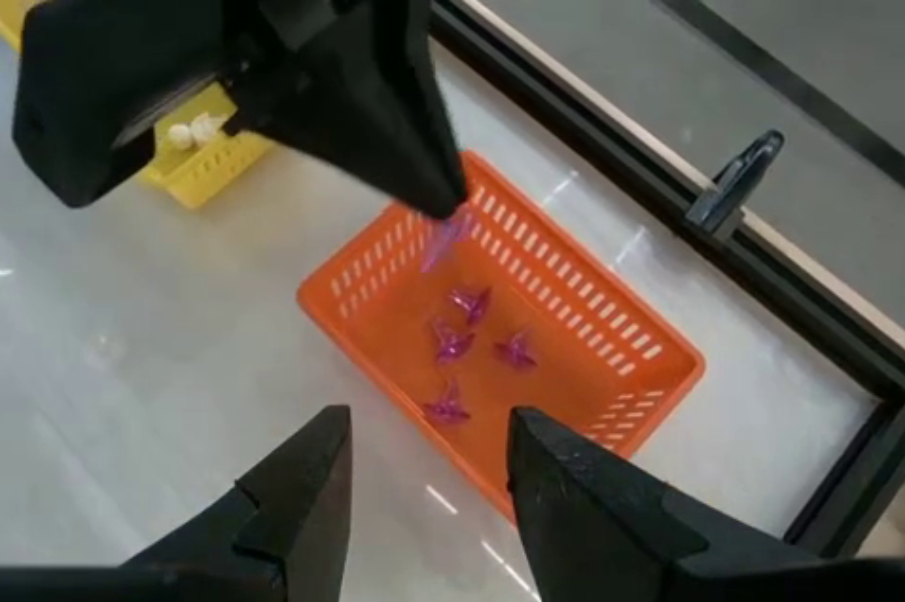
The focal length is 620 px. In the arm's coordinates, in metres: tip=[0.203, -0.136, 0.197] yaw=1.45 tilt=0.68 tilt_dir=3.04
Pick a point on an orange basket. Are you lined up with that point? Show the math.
Orange basket: pixel (620, 368)
Spot straight below the gripper: (413, 507)
Offset right in the image ≈ 0.105 m
Offset up in the image ≈ 0.068 m
Image right, in the arm's axes = (cos(yaw), sin(yaw)) = (cos(1.45), sin(1.45)) = (0.121, 0.993)
Image up, in the arm's axes = (-sin(yaw), cos(yaw)) = (-0.993, 0.121)
Move = offset right × image right + offset up × image up = 0.105 × (0.121, 0.993) + 0.068 × (-0.993, 0.121) = (-0.055, 0.112) m
Goal = tip + move = (0.203, -0.136) + (-0.055, 0.112) = (0.148, -0.024) m
Length of the move = √((-0.055)² + 0.112²) = 0.125 m
Lined up (within 0.02 m)? 0.125 ≥ 0.02, so no
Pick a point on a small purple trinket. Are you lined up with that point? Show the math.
Small purple trinket: pixel (472, 301)
Spot straight below the gripper: (413, 507)
Offset right in the image ≈ 0.031 m
Offset up in the image ≈ 0.107 m
Image right, in the arm's axes = (cos(yaw), sin(yaw)) = (cos(1.45), sin(1.45)) = (0.121, 0.993)
Image up, in the arm's axes = (-sin(yaw), cos(yaw)) = (-0.993, 0.121)
Move = offset right × image right + offset up × image up = 0.031 × (0.121, 0.993) + 0.107 × (-0.993, 0.121) = (-0.102, 0.044) m
Goal = tip + move = (0.203, -0.136) + (-0.102, 0.044) = (0.101, -0.092) m
Length of the move = √((-0.102)² + 0.044²) = 0.111 m
Lined up (within 0.02 m)? 0.111 ≥ 0.02, so no
